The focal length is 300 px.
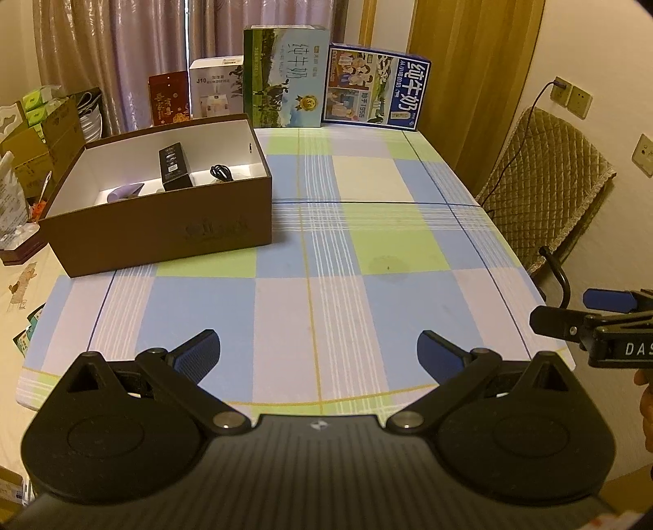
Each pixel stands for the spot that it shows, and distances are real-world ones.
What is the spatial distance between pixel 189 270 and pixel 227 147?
0.279 m

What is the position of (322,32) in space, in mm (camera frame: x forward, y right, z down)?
(557, 7, -522)

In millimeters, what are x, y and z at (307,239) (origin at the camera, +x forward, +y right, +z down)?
(461, -17, -30)

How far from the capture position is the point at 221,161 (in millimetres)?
567

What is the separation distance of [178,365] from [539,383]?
119 millimetres

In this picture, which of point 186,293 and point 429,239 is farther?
point 429,239

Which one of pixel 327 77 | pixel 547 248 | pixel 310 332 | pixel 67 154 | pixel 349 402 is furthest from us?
pixel 67 154

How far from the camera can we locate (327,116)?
0.767 m

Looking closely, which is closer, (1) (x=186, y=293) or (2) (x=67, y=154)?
(1) (x=186, y=293)

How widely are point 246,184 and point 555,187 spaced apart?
2.921 ft

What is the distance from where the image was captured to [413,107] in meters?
0.749

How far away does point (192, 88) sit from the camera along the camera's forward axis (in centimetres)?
60.7

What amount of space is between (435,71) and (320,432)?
99.8cm

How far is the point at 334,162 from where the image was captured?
0.631m

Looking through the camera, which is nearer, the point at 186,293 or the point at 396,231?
the point at 186,293

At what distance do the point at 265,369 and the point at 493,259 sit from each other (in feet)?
1.341

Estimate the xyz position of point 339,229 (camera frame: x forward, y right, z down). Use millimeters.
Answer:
(484, 32, -48)

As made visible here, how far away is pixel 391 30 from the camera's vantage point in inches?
30.57

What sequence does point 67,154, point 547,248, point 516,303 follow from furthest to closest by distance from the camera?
point 67,154 → point 547,248 → point 516,303

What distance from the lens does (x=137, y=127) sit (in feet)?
4.679

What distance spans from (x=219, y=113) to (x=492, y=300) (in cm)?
71.9

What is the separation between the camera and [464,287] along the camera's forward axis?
1.367 feet

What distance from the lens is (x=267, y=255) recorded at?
0.431m
